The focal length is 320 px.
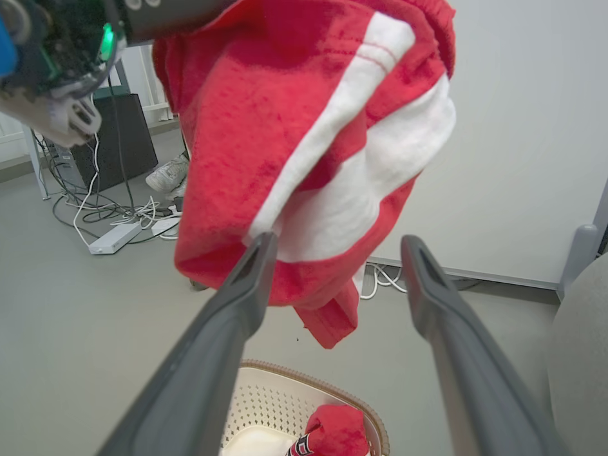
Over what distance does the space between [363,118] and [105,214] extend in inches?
67.43

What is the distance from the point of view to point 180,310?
879mm

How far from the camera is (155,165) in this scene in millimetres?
2225

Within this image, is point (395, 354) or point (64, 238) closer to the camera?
point (395, 354)

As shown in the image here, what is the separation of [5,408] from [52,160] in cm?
157.2

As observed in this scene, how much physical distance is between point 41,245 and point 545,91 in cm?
172.1

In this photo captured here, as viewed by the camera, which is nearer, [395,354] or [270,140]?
[270,140]

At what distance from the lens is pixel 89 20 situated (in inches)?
6.15

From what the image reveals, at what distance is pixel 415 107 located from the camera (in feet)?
0.376

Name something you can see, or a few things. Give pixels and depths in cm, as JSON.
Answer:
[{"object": "basket", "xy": [293, 396], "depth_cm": 48.8}, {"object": "power strip", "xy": [114, 237], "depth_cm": 127.3}, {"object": "black box", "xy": [124, 145], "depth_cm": 201.6}, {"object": "pale shoe", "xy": [166, 174], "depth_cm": 154.0}, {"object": "hanging garment", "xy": [293, 127], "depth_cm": 9.8}]

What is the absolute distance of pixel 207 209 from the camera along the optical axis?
10.4 cm

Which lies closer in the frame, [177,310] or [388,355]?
[388,355]

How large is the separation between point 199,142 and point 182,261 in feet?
0.138

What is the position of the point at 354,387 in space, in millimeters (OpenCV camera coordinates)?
(98, 313, 607)

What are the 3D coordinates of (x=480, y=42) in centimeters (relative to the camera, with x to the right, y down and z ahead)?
(32.2, -34.4, 53.5)

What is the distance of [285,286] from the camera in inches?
4.61

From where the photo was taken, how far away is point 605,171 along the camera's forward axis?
534 mm

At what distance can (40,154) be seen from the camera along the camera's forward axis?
1810 millimetres
